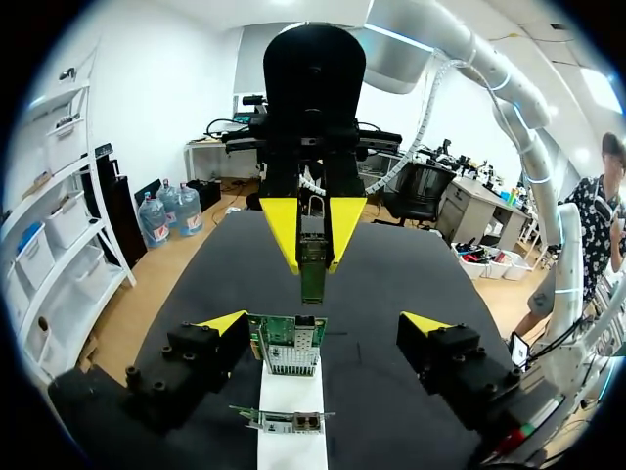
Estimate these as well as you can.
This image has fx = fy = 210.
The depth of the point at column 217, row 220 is 1.95 m.
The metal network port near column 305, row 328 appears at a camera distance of 0.16 m.
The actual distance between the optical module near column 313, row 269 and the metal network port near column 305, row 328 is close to 0.07 m.
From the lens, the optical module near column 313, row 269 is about 0.11 m away.
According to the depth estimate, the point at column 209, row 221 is 1.91 m from the camera.
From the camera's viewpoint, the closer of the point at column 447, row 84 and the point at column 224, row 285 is the point at column 224, row 285.
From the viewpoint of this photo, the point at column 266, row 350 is 0.17 m away.
